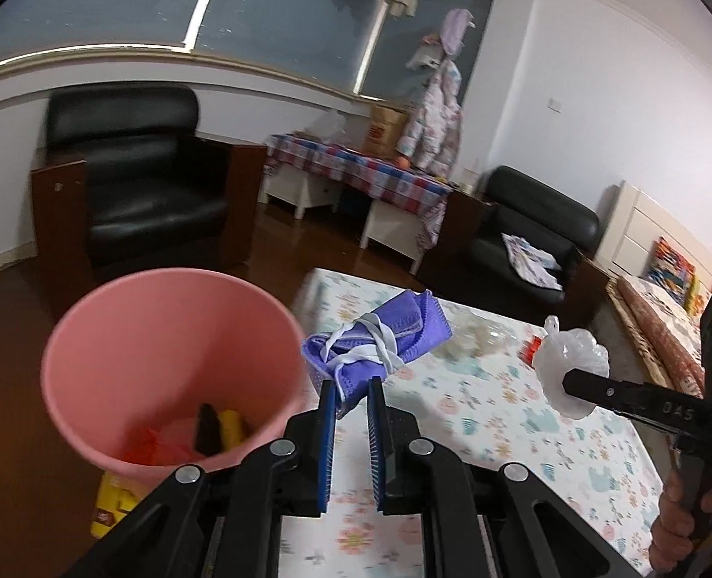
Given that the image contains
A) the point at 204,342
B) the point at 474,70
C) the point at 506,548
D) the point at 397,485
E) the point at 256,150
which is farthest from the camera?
the point at 474,70

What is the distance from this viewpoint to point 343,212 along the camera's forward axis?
2.35 metres

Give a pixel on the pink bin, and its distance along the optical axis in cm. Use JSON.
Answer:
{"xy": [98, 329], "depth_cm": 21.1}

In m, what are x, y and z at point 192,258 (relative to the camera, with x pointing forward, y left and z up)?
(1.044, 0.610, 0.122)

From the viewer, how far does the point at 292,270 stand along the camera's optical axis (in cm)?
142.2

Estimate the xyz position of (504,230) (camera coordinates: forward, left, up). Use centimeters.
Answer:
(165.0, -86.9, 35.4)

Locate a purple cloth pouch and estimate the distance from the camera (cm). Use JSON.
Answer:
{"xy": [374, 342], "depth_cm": 14.5}

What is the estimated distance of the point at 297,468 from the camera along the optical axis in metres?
0.07

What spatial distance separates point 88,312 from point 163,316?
0.09 metres

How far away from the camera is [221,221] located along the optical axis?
105.6 centimetres

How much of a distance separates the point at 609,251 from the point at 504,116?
3.583 ft

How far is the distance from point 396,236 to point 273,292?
80.9 cm

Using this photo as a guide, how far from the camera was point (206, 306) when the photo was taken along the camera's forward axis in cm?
29.8

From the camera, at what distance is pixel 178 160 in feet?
3.83

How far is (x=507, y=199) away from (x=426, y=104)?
2.454 ft

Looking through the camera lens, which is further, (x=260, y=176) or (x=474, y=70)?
(x=474, y=70)

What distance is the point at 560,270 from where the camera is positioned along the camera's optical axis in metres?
1.42

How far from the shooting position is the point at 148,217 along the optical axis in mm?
812

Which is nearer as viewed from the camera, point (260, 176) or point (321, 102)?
point (260, 176)
